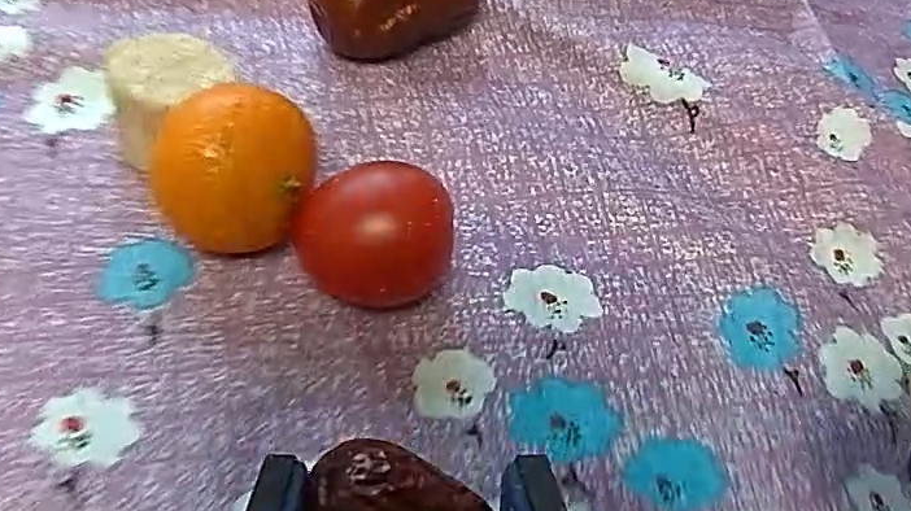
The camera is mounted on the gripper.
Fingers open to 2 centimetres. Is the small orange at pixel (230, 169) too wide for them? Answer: yep
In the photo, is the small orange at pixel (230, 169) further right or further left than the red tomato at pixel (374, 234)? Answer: left
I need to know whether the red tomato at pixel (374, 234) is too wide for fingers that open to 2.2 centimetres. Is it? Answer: yep
